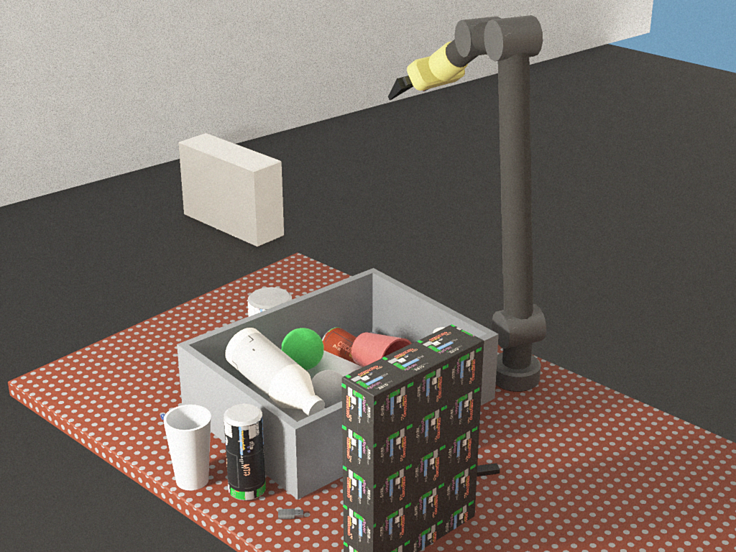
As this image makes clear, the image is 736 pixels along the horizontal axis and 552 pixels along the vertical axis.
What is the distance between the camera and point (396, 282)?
6.552 ft

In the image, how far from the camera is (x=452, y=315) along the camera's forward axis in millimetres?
1897

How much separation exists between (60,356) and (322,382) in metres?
1.983

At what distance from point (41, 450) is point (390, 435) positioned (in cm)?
190.0

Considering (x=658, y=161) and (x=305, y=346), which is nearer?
(x=305, y=346)

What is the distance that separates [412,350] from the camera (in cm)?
148.1

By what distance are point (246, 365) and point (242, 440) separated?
15.1 cm

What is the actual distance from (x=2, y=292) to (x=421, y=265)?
1402 millimetres

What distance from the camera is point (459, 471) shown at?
5.147 feet

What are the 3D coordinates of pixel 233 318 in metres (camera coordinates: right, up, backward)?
(-0.243, -0.076, -2.133)

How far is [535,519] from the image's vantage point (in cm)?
162.9

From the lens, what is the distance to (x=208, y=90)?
4908 mm

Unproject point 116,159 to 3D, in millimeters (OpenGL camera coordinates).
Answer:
(-1015, 468, -4745)

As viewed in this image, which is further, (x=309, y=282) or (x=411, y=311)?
(x=309, y=282)

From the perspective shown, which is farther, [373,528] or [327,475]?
[327,475]

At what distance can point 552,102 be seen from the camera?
5579mm

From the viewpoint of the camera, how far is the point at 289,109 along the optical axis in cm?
521.3

